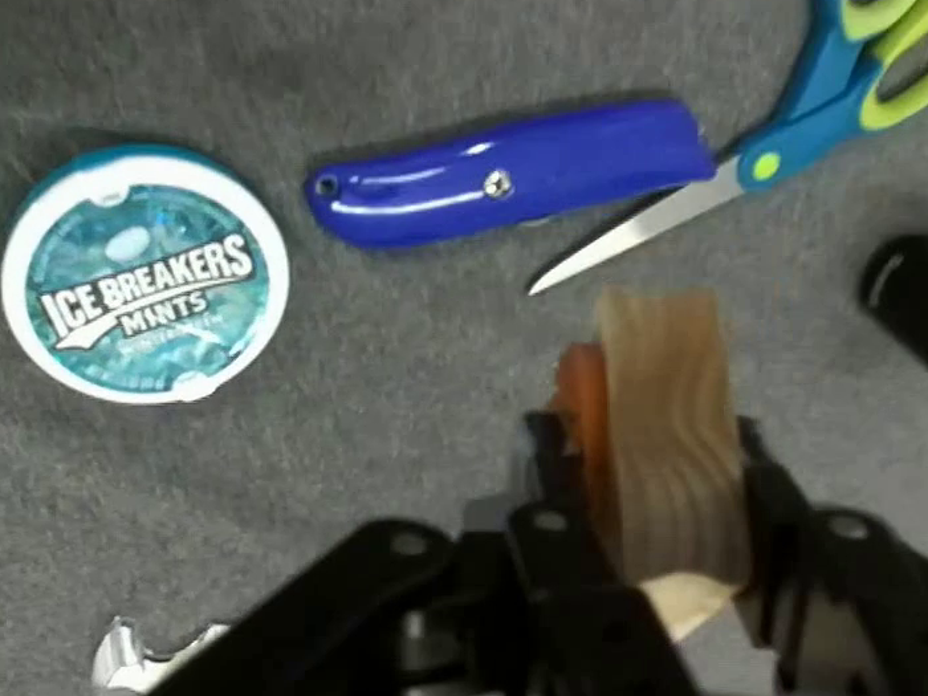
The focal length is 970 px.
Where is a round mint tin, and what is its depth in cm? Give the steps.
Position in the image: (147, 281)
Edges: (1, 275), (288, 275)
Size in the image = 288 - 1 = 287 px
Physical size: about 7.7 cm
Distance = focal length * physical size / size in the image = 970 * 7.7 / 287 = 26.0 cm
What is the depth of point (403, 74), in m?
0.288
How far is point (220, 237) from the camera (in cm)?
27.6
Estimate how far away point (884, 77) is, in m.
0.353
